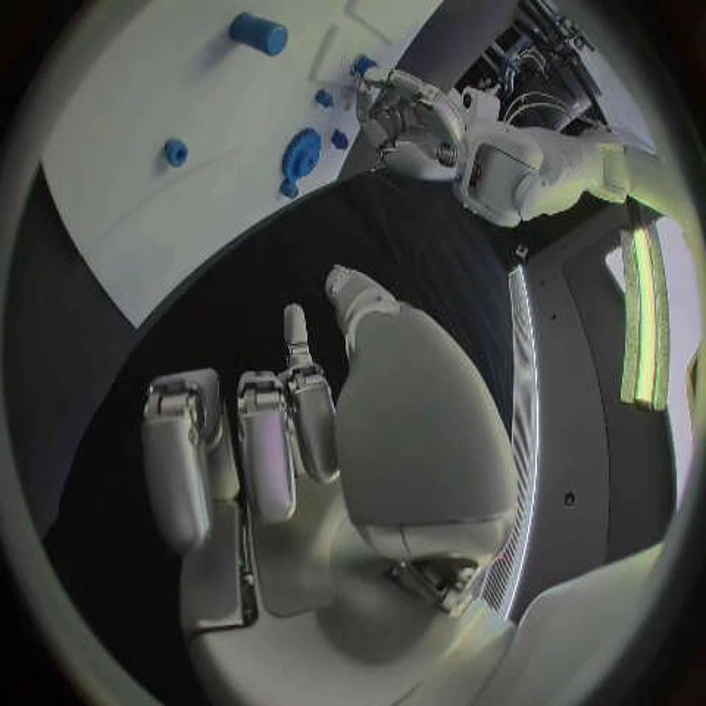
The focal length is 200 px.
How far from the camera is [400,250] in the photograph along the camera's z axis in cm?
94.4

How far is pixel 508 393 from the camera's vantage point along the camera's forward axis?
1.278 m

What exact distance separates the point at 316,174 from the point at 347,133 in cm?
7.5

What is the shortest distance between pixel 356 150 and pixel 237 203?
270 millimetres

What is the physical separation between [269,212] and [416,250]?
97.3 cm

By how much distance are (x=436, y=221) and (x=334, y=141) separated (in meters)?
1.381

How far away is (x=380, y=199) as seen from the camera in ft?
3.181

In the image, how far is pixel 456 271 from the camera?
1.246m

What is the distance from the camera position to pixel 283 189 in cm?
22.6

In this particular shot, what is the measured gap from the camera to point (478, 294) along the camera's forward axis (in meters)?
1.355

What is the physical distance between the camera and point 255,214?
225mm

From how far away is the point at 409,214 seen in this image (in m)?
1.106

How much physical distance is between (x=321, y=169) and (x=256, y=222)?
0.133 m

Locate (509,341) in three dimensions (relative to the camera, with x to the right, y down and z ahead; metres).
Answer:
(1.538, -0.084, 1.517)

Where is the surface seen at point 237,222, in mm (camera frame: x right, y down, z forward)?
(-138, -130, 206)

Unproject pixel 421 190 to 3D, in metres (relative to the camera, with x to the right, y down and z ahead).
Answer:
(0.589, -1.043, 1.326)

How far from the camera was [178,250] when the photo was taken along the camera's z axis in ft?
0.473
